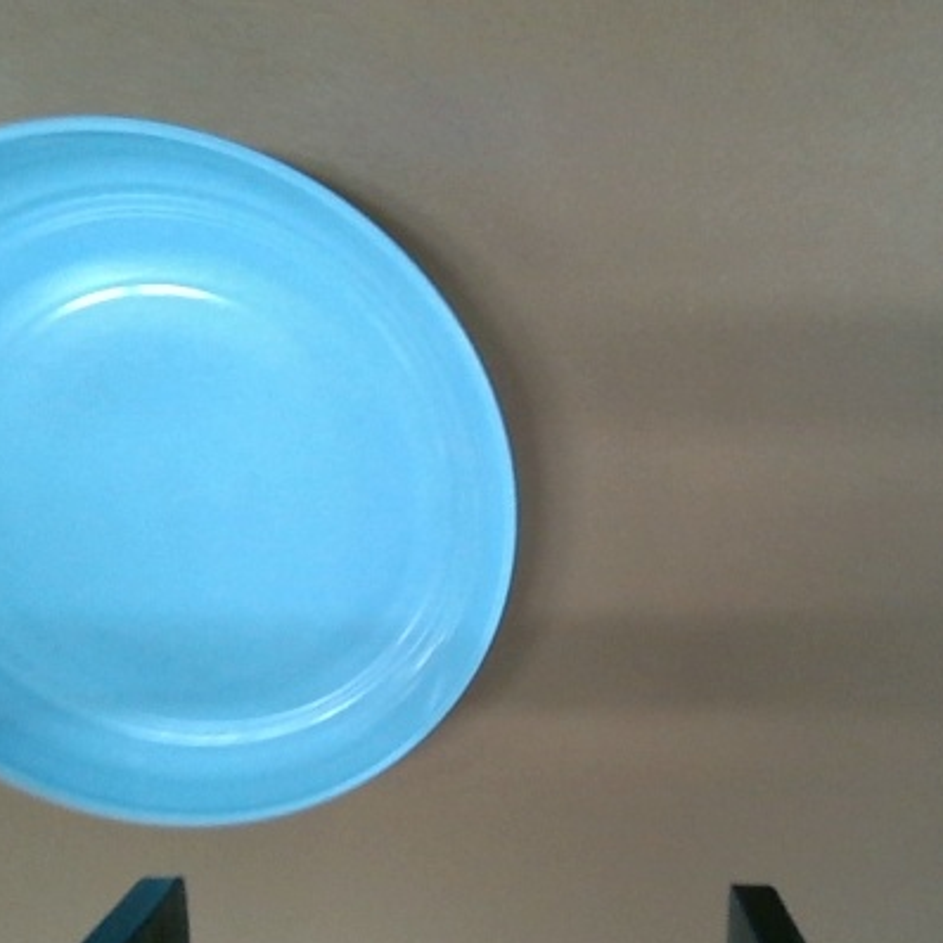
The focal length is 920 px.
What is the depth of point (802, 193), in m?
0.25
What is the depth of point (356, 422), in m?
0.26
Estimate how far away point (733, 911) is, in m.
0.14
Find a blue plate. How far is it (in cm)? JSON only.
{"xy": [145, 486], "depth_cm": 26.3}
